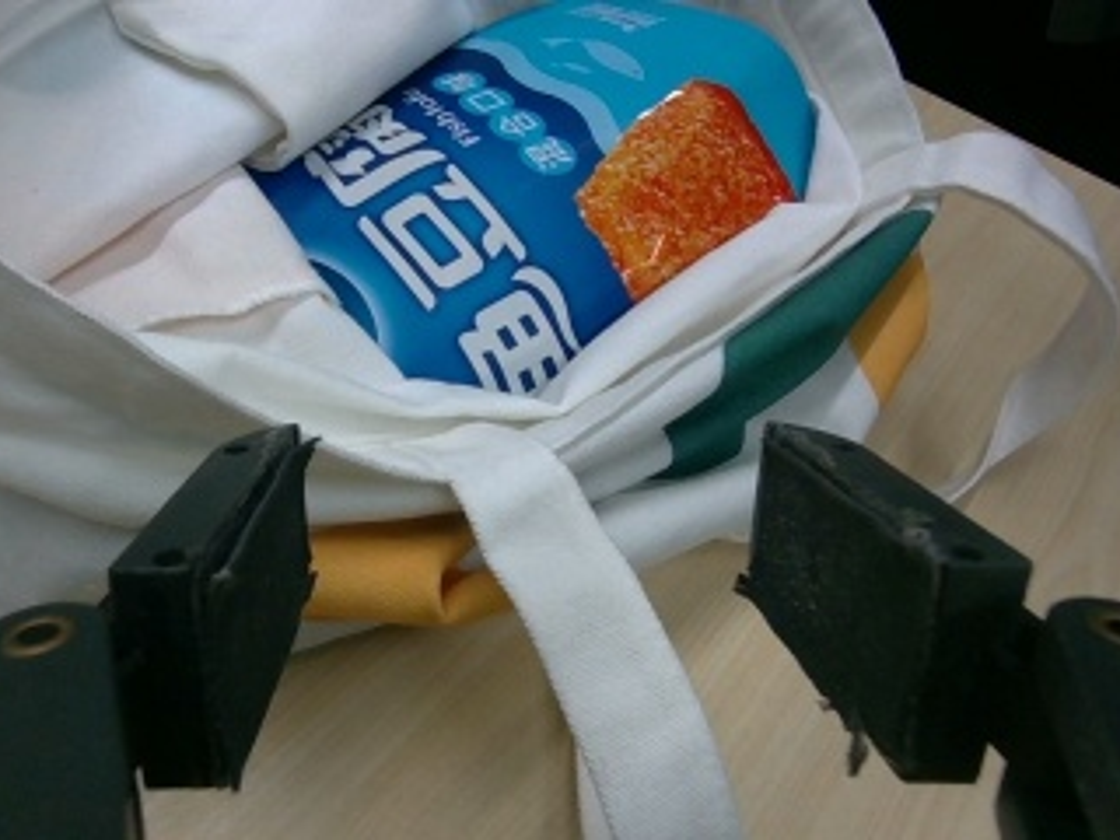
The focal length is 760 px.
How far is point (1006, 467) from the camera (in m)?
0.299
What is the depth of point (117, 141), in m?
0.193
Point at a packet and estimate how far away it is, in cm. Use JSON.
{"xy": [589, 145], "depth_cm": 23.3}
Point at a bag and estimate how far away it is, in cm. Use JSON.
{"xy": [61, 320], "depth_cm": 12.1}
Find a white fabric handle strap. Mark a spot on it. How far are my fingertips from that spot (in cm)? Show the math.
Where the fingertips would meet: at (537, 470), depth ~ 11.4 cm
White fabric handle strap: at (635, 712), depth ~ 12.9 cm
Forward = object depth - fingertip depth = 12.9 - 11.4 = 1.5 cm
Right of the fingertips ~ 1.8 cm
Down from the fingertips ~ 4.2 cm
Distance = sqrt(forward**2 + right**2 + down**2) = sqrt(1.5**2 + 1.8**2 + 4.2**2) = 4.8 cm
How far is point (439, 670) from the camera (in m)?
0.212
